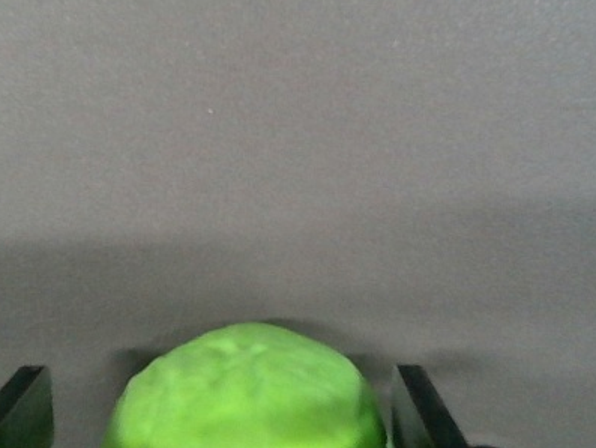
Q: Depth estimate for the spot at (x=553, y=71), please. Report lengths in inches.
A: Looks like 6.3 inches.
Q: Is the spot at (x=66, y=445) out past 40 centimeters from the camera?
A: no
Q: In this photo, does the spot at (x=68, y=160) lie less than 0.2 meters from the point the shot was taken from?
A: yes
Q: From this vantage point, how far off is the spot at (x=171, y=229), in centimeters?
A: Somewhere near 16.4 centimeters.
